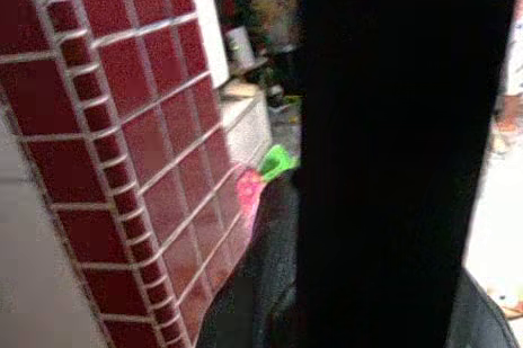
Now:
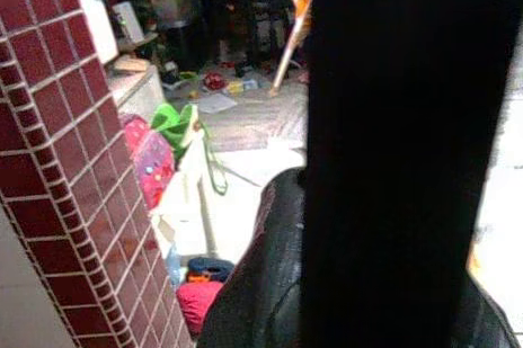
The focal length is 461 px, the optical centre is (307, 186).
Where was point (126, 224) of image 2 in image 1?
hidden
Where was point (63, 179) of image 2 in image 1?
[170, 292]
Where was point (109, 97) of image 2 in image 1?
[229, 170]
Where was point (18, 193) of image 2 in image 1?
[116, 305]
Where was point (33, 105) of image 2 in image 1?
[142, 205]
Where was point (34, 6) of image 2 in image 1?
[155, 75]
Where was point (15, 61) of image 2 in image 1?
[125, 152]
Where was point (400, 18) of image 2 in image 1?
on the gripper
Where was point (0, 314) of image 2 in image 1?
out of view
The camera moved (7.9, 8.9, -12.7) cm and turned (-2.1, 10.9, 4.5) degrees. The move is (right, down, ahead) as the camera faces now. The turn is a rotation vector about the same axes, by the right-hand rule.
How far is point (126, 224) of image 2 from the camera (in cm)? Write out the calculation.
Match in image 1: hidden, so can't triangulate
Depth by eye ≈ 60.2 cm
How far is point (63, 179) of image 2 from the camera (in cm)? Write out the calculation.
Match in image 1: (170, 292)
Lens distortion: small
With the camera's turn undone = (170, 292) rotated by (2.1, -10.9, -4.5) degrees = (78, 297)
Shift in y = 297 - 179 = 118 px
Pixels from centre = 297 - 186 = 111 px
Depth = (focal length · move down - pixels from centre · move ahead) / shift = (461 · 8.9 - 111 · (-12.7)) / 118 = (4102.9 - (-1409.7)) / 118 = 5512.6 / 118 = 46.7 cm
